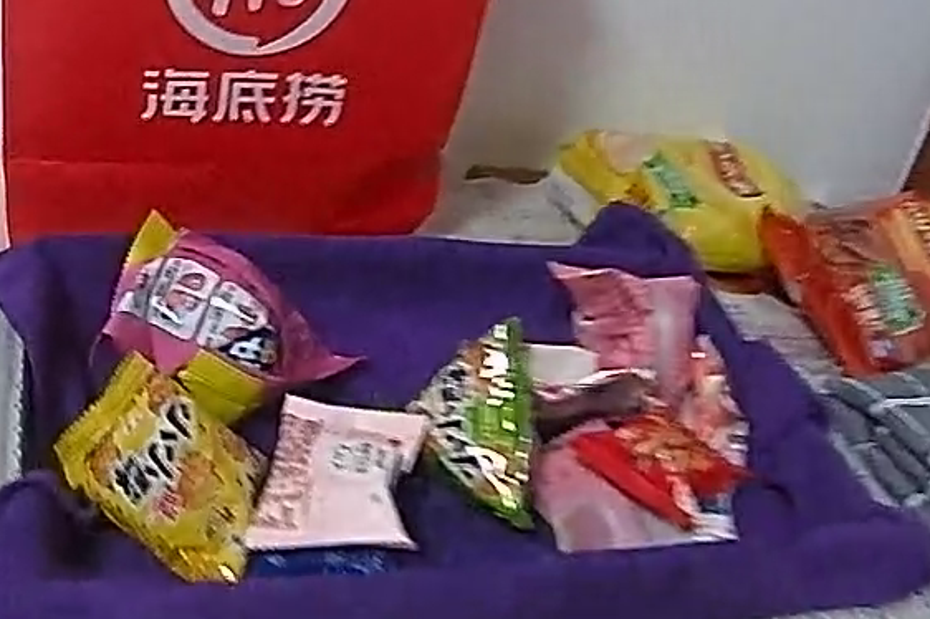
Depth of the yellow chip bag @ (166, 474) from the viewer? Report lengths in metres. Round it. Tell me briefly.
Roughly 0.32 m.
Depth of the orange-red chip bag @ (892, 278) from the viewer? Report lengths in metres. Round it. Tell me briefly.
Roughly 0.53 m.
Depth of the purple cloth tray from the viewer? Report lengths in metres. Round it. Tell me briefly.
Roughly 0.29 m.
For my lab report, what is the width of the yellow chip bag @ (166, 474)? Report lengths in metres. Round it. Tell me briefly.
0.07 m, roughly.
